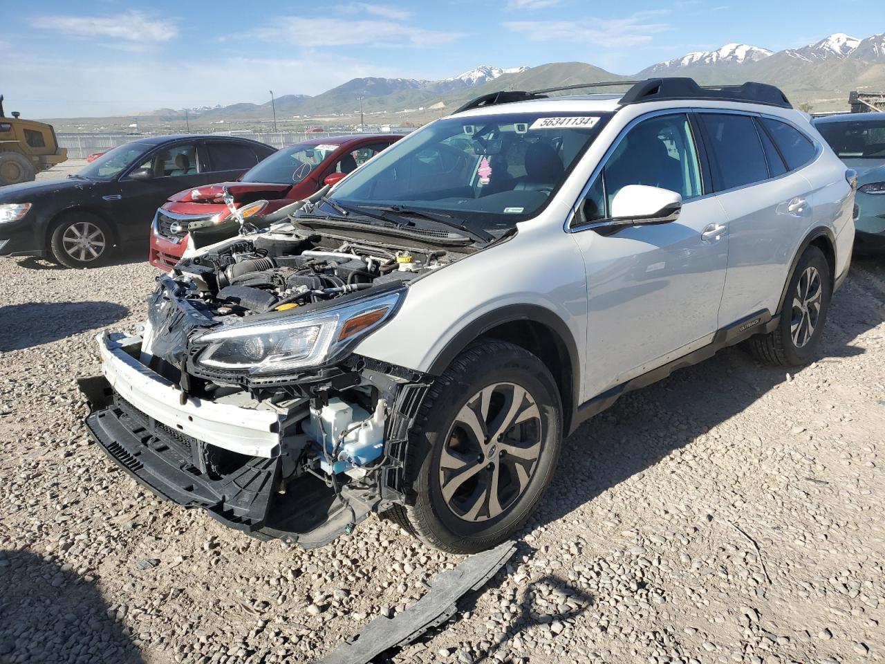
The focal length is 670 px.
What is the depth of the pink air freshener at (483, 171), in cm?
361.7
